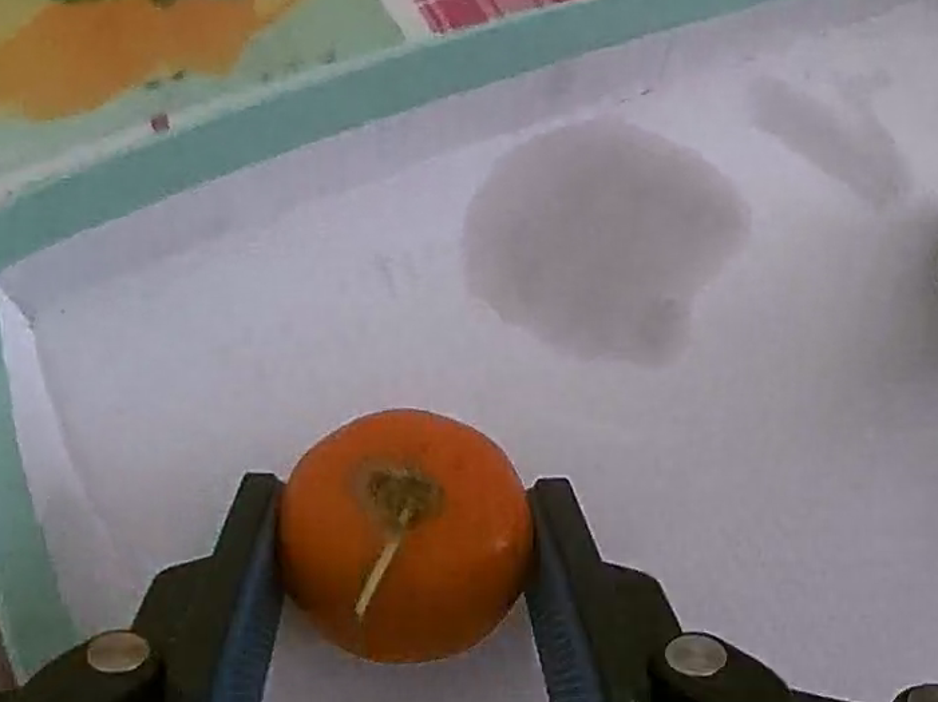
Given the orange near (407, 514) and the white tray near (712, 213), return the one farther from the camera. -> The white tray sits farther back.
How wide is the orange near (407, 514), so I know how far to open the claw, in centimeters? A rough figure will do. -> Just about 3 centimeters.
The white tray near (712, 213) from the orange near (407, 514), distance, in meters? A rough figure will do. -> It comes to 0.10 meters.
